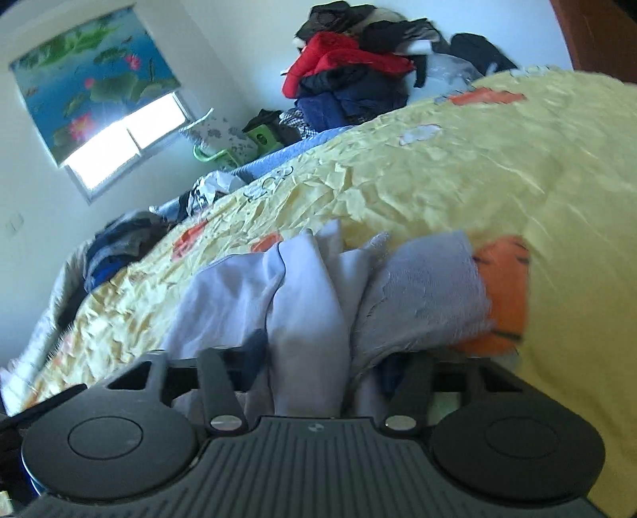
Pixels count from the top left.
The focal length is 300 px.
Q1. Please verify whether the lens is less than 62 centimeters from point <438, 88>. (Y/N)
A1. N.

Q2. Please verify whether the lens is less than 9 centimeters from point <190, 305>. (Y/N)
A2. N.

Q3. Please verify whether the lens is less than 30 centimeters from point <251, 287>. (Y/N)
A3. Y.

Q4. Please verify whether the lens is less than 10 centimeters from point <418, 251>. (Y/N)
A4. N.

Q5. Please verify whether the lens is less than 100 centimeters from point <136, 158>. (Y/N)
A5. N.

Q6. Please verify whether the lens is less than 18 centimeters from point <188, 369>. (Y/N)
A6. Y.

